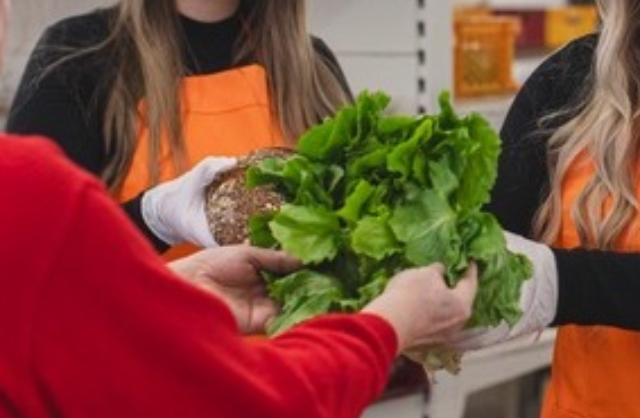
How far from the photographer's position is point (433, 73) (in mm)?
4468

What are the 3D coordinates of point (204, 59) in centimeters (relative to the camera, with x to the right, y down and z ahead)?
(-17, -22, 311)

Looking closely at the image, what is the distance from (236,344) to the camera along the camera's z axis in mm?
1580

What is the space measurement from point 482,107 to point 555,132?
2.67 m

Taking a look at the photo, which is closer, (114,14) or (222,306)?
(222,306)

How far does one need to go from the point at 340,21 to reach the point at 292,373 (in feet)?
10.2

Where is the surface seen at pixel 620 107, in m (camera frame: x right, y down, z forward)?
(0.35, -0.12, 2.47)

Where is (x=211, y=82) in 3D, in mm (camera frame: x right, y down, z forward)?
(-157, -183, 3074)

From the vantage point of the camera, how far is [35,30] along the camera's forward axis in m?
4.91

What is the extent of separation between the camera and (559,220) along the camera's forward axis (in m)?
2.51

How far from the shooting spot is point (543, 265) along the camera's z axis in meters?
2.23

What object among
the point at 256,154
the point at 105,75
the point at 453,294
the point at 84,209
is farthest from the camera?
the point at 105,75

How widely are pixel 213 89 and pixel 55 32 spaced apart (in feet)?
0.79

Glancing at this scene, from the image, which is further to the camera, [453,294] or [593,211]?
[593,211]

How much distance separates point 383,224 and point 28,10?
161 centimetres

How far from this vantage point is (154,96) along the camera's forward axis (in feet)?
9.84

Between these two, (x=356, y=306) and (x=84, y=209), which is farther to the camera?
(x=356, y=306)

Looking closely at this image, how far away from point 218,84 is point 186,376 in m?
1.58

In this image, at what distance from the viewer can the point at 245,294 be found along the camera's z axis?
7.30 ft

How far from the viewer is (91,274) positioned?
1.49 m

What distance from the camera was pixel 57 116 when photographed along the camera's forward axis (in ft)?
9.66

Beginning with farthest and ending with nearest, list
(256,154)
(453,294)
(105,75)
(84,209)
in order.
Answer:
(105,75) → (256,154) → (453,294) → (84,209)

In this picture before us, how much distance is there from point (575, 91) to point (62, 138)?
2.48ft
